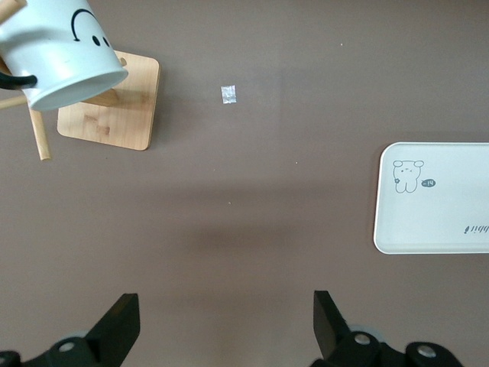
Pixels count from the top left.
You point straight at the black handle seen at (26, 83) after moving 16.0 cm to the left and 13.6 cm up.
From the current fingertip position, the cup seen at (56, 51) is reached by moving 14.1 cm to the left, 16.3 cm up and 8.4 cm forward.
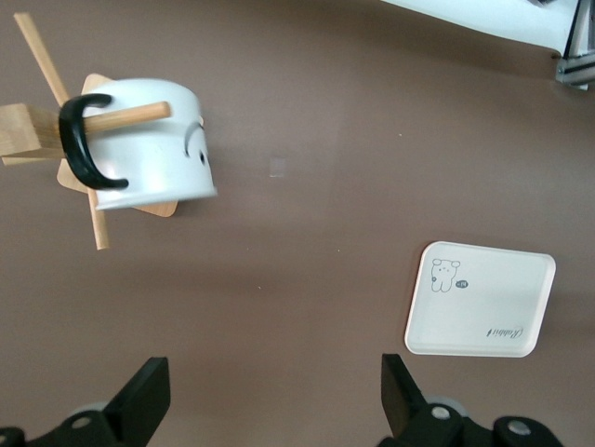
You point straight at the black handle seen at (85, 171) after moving 12.3 cm to the left and 9.1 cm up.
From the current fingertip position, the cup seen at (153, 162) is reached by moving 9.2 cm to the left, 10.0 cm up and 9.6 cm forward.
